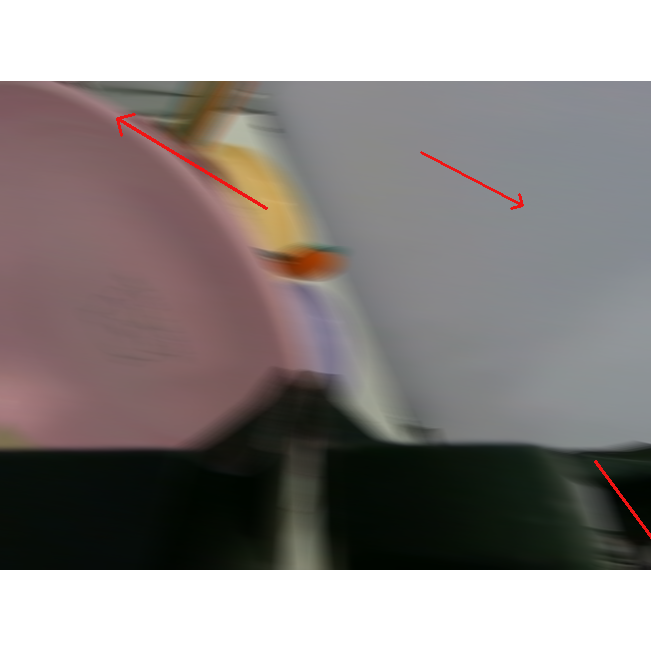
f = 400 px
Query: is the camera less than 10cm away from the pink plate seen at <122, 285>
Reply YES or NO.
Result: NO
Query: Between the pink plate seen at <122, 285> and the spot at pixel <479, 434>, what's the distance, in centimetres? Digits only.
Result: 81.7
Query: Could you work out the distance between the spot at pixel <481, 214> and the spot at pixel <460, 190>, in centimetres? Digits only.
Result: 5.1
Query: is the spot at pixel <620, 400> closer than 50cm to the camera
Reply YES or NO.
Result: NO
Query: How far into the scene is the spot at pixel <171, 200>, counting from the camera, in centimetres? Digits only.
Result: 13.1
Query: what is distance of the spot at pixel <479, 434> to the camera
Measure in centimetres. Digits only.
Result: 82.8
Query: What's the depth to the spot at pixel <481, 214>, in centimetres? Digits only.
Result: 63.3
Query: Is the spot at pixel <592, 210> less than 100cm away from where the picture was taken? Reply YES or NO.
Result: YES
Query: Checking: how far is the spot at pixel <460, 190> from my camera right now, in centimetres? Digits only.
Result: 62.8
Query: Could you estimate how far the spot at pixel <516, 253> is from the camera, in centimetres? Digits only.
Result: 63.7
